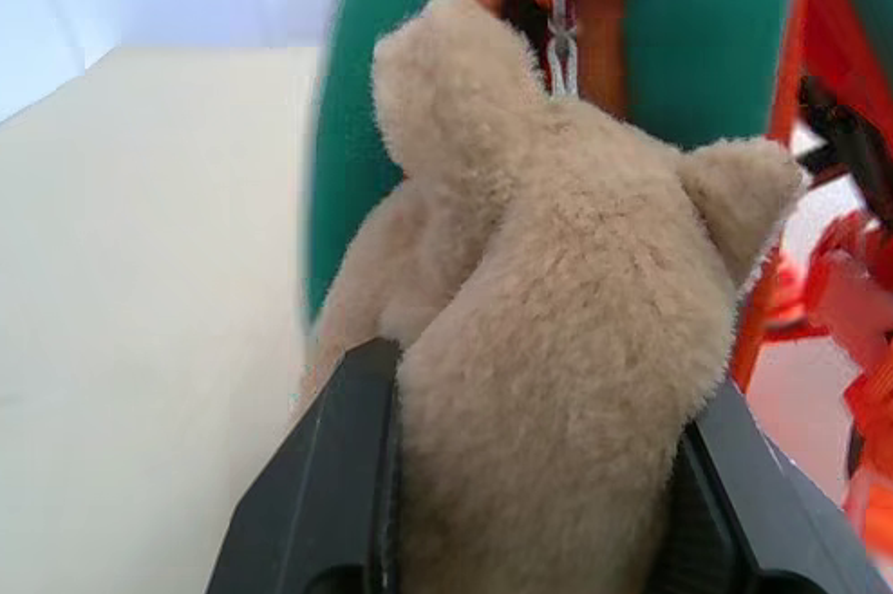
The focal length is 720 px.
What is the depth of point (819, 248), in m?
0.217
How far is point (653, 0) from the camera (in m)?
0.099
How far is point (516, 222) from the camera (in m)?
0.075
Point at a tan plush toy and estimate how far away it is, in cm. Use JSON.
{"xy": [555, 266], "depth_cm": 7.0}
